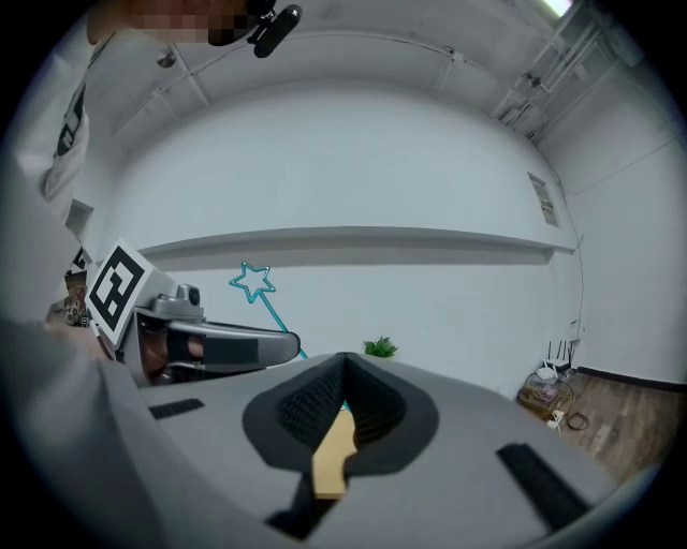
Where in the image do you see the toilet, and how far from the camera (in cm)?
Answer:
I don't see any toilet in this image.
